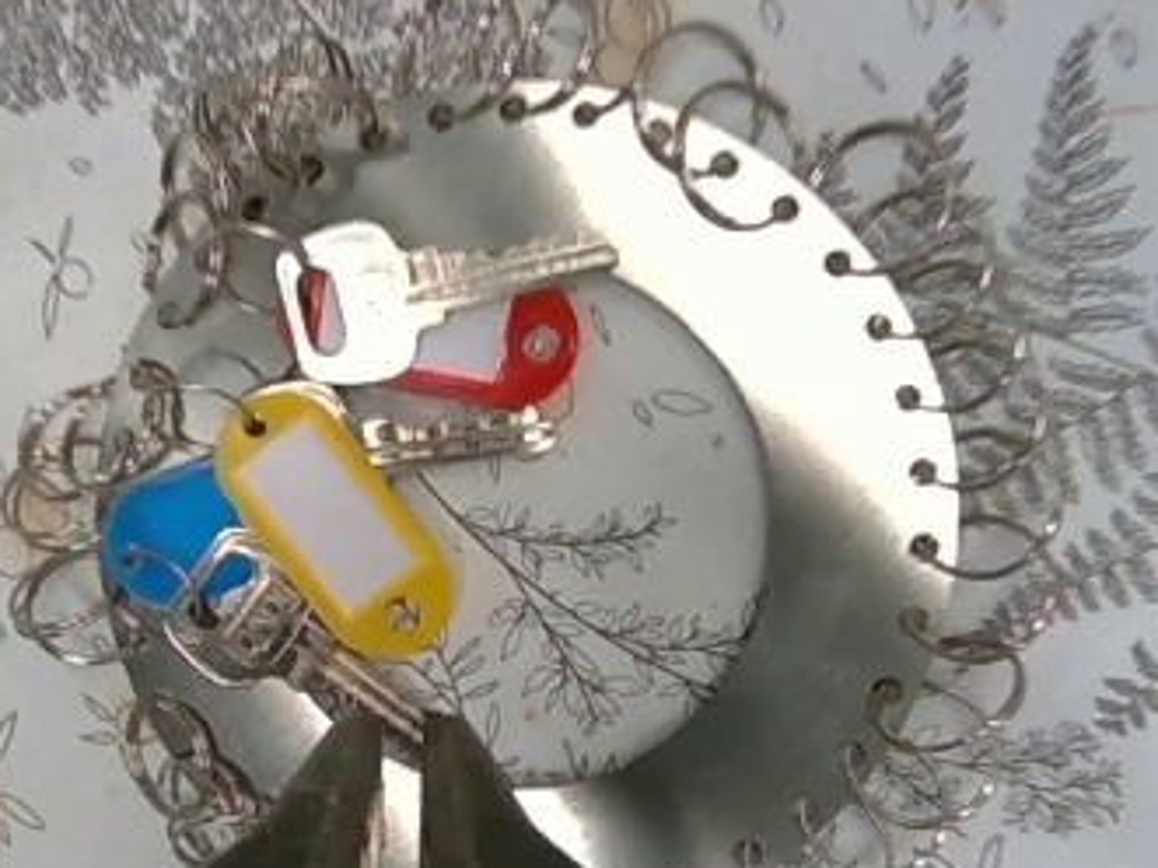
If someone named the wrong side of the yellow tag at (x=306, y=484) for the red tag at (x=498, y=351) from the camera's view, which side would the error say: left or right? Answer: left
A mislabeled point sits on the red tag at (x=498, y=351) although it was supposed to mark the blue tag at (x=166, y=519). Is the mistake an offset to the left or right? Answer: right
